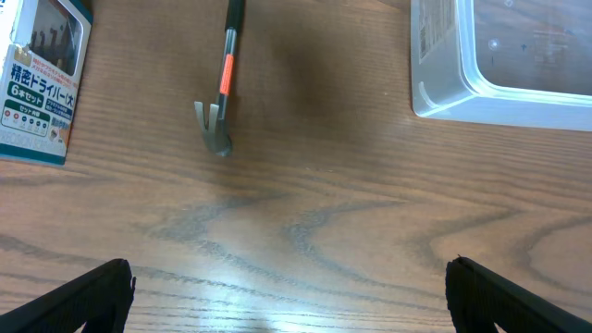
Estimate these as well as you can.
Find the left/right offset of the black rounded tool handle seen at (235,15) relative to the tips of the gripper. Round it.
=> left: 5 cm
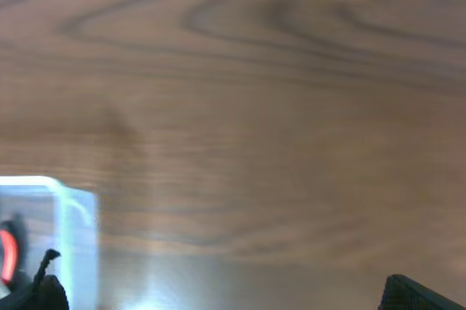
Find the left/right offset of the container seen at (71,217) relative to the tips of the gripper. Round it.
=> left: 16 cm
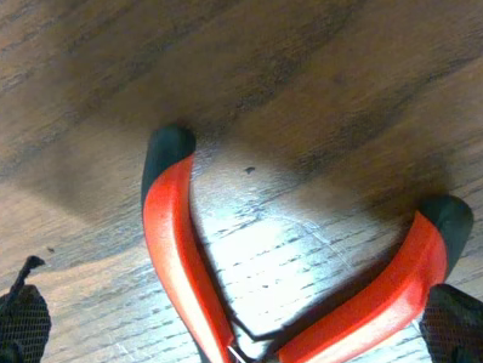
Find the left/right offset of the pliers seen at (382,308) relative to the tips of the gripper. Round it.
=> right: 4 cm
